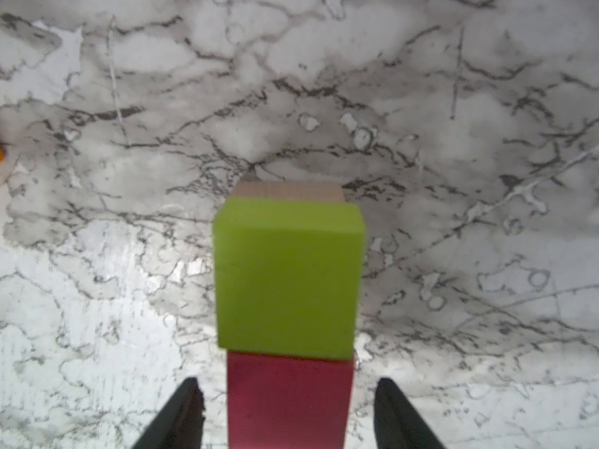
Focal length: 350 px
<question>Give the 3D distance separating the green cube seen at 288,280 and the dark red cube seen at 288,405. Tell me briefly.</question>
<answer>32 millimetres or so.</answer>
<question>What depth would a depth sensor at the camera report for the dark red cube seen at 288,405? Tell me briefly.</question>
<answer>Looks like 84 millimetres.</answer>
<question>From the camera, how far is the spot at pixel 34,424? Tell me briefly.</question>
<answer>Estimated at 134 millimetres.</answer>
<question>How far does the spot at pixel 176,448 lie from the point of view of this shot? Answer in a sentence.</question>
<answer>The spot at pixel 176,448 sits about 74 millimetres away.</answer>
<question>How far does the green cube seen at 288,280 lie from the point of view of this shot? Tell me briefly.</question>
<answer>Estimated at 72 millimetres.</answer>
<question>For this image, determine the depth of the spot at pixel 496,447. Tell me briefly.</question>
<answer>127 millimetres, roughly.</answer>
